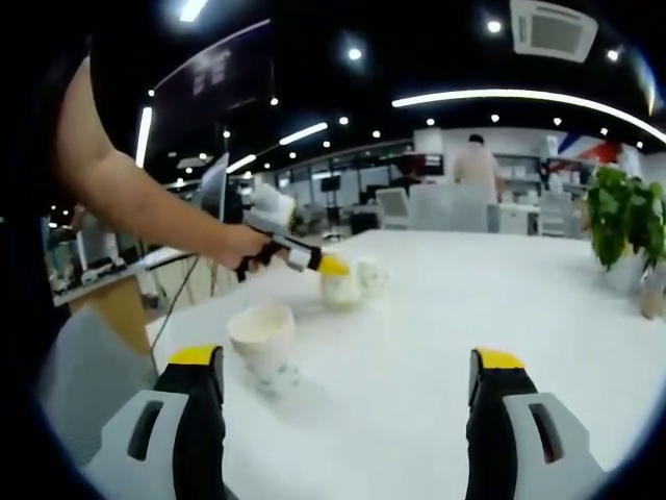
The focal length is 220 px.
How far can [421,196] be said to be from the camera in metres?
1.154

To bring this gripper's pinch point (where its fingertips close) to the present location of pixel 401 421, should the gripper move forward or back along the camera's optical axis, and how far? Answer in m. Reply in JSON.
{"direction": "forward", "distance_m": 0.044}

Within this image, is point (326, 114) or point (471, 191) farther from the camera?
point (326, 114)

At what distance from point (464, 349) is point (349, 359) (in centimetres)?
16.7

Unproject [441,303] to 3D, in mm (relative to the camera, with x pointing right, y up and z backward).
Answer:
(193, -98, -397)

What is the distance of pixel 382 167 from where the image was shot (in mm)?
5294

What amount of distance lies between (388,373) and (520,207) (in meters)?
2.981

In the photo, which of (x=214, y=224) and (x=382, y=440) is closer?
(x=382, y=440)

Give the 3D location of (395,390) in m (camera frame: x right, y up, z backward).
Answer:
(0.061, -0.159, -0.217)

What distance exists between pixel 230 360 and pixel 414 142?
564.9 centimetres

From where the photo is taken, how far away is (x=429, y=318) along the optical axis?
1.173 feet

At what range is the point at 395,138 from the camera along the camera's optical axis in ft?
16.262

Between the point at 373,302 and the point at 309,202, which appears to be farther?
the point at 309,202

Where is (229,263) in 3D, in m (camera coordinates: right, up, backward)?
(-0.187, -0.016, -0.329)

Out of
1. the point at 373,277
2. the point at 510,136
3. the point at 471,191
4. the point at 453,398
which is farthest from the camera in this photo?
the point at 510,136

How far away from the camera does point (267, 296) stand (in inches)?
20.50

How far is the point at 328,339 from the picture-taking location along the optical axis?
0.338 metres

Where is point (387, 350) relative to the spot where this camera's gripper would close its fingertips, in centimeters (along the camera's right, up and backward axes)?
(5.2, -8.4, -16.4)

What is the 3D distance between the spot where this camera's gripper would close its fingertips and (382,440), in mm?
128

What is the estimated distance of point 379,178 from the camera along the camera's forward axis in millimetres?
5386

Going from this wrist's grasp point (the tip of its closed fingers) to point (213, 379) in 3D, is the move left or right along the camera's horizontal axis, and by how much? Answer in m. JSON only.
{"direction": "left", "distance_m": 0.067}

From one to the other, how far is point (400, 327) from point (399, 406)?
16.2 cm

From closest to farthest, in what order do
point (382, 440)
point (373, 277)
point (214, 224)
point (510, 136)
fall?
point (382, 440) → point (214, 224) → point (373, 277) → point (510, 136)

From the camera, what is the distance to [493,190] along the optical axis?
189.2 centimetres

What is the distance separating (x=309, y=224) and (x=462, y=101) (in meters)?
4.911

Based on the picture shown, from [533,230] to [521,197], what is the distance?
228.6 centimetres

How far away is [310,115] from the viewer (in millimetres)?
3909
